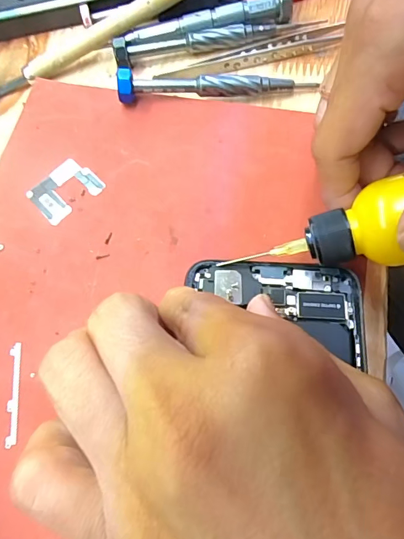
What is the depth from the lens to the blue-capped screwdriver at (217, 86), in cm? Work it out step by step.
Opposite edges: (117, 86), (318, 86)
True span across the view ≈ 11.1 cm
Apparent span = 318 − 117 = 201 px
Focal length ≈ 400 px
Distance = focal length × true span ÷ apparent span = 400 × 11.1 ÷ 201 = 22.1 cm
